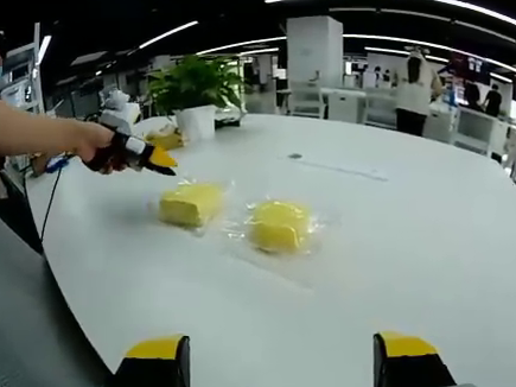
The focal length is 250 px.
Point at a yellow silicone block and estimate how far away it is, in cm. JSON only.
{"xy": [280, 222], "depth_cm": 32.0}
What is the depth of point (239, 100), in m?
0.856
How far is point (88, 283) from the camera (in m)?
0.278
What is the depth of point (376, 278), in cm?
28.2
